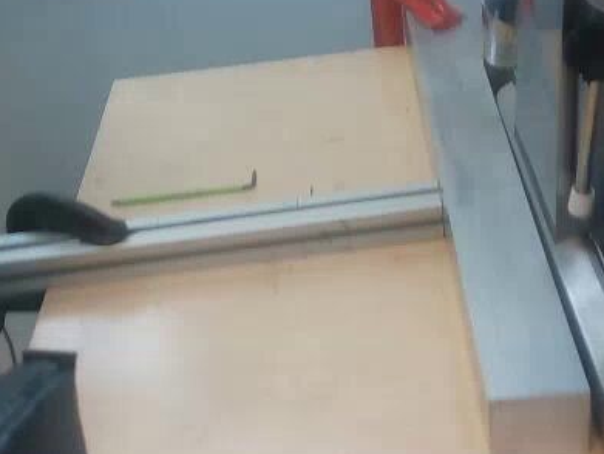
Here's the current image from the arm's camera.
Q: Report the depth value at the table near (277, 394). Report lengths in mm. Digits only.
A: 563
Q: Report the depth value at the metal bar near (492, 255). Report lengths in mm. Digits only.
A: 552
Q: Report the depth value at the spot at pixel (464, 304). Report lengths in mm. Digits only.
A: 541
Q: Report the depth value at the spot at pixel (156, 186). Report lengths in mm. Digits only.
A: 742
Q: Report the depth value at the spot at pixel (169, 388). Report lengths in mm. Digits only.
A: 579
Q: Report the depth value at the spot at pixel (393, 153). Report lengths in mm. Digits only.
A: 732
